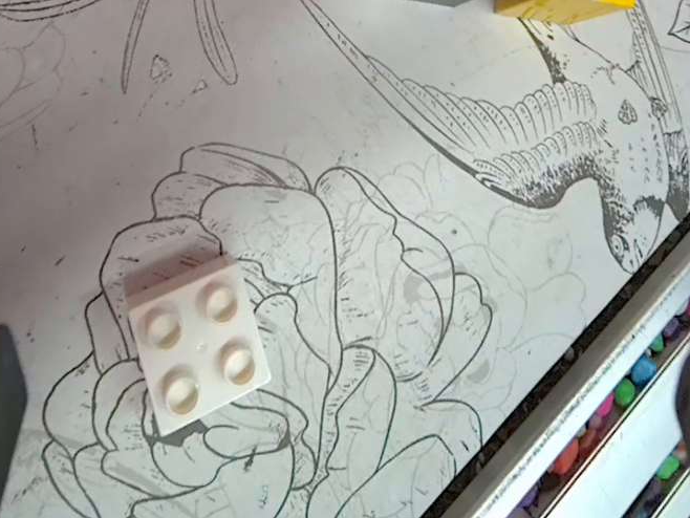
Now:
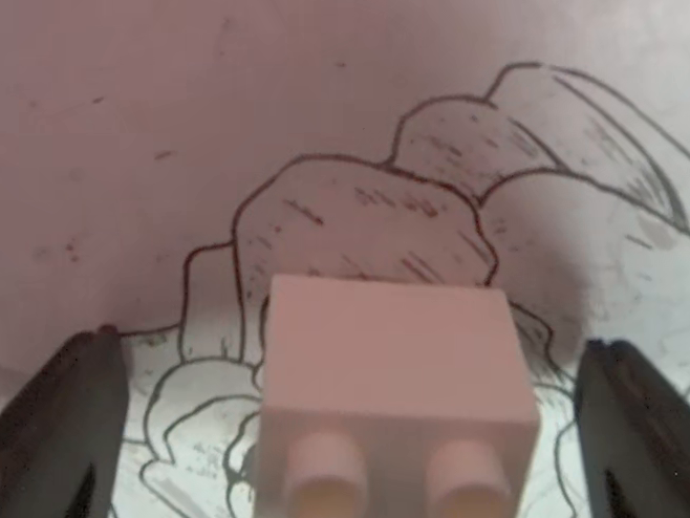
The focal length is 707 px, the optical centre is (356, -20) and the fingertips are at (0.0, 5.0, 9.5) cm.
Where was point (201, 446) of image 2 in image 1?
[127, 427]
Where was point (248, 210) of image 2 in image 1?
[104, 270]
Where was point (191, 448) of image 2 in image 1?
[122, 432]
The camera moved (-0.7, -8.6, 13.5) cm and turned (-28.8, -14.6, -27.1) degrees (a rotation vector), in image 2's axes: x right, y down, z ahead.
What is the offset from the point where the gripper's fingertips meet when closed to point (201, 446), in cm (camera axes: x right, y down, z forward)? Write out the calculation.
Same point in image 1: (127, 427)
Lens distortion: small
Corrected for the turn = (127, 427) rotated by (28.8, 14.6, 27.1) degrees = (259, -62)
Parallax in y = -62 - 446 = -508 px
Pixels from centre = -62 - (-20) = -42 px
Depth = (focal length · move down - pixels from centre · move ahead) / parallax = (707 · (-8.6) - (-42) · 13.5) / (-508) = (-6080.2 - (-567)) / (-508) = -5513.2 / (-508) = 10.9 cm
Right of the camera ≈ -2.4 cm
Down from the camera ≈ 6.8 cm
From the fingertips = (right, down, depth) - fingertips = (-2.4, 6.8, 10.9) - (0.0, 5.0, 9.5) = (-2.4, 1.8, 1.4) cm
Between the fingers? no
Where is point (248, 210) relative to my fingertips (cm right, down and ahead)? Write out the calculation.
Same point in image 1: (104, 270)
Lens distortion: small
Corrected for the turn = (104, 270) rotated by (28.8, 14.6, 27.1) degrees = (283, -187)
Parallax in y = -187 - 210 = -397 px
Pixels from centre = -187 - (-20) = -167 px
Depth = (focal length · move down - pixels from centre · move ahead) / parallax = (707 · (-8.6) - (-167) · 13.5) / (-397) = (-6080.2 - (-2254.5)) / (-397) = -3825.7 / (-397) = 9.6 cm
Right of the camera ≈ -1.5 cm
Down from the camera ≈ 2.9 cm
From the fingertips = (right, down, depth) - fingertips = (-1.5, 2.9, 9.6) - (0.0, 5.0, 9.5) = (-1.5, -2.1, 0.1) cm
Between the fingers? no
